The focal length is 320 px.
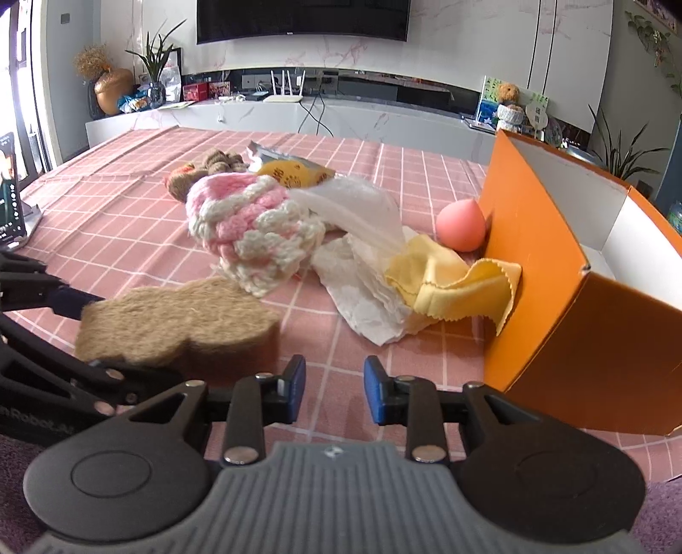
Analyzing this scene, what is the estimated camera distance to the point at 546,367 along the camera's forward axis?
0.458ft

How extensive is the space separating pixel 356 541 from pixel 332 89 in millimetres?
1905

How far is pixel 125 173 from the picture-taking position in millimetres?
442

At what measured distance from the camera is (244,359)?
6.10 inches

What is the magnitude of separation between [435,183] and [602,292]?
38.4 centimetres

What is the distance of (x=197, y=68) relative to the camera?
1.57 m

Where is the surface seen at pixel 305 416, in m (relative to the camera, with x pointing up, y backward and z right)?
(-0.075, -0.177, -0.019)

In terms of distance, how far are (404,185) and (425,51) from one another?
1461 millimetres

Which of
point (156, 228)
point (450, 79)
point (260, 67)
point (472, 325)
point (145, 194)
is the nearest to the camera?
point (472, 325)

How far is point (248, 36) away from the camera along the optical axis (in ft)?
4.36

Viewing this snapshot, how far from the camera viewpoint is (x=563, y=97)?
1.23 metres

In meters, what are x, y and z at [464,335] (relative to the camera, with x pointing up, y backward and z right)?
(-0.037, -0.228, 0.096)

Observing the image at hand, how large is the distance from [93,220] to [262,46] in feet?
5.66

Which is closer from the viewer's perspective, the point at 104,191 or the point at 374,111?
the point at 104,191

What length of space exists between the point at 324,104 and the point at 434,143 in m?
0.58

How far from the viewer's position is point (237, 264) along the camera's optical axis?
18.0 centimetres

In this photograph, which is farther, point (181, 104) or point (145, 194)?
point (181, 104)

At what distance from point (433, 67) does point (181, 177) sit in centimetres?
167.4

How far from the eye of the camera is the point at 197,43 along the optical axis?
1359 mm

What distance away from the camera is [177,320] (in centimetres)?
14.5

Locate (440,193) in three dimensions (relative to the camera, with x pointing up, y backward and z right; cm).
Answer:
(13.2, -42.1, 14.4)

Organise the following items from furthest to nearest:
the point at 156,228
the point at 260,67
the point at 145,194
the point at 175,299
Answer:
1. the point at 260,67
2. the point at 145,194
3. the point at 156,228
4. the point at 175,299
